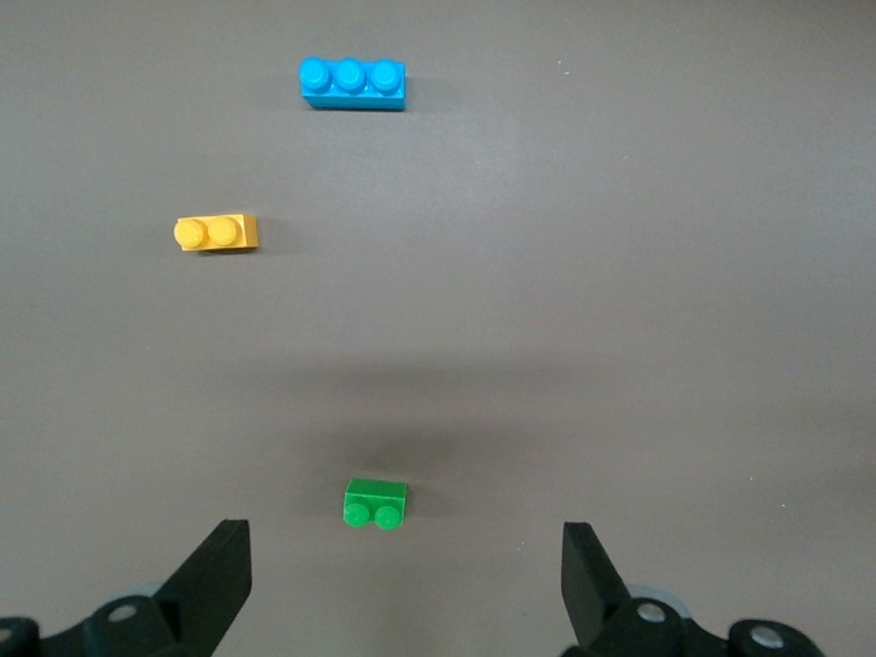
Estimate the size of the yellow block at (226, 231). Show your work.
Real span ~ 7.4 cm
Endpoints: (174, 234), (256, 230)
Apparent span = sqrt((256 - 174)**2 + (234 - 230)**2) = 82 px
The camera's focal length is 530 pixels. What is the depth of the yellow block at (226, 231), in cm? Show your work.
Depth = focal length * real span / apparent span = 530 * 7.4 / 82 = 47.8 cm
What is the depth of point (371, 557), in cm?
60.2
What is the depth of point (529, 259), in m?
0.551
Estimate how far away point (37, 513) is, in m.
0.583
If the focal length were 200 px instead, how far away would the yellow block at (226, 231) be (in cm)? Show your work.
Depth = focal length * real span / apparent span = 200 * 7.4 / 82 = 18.0 cm
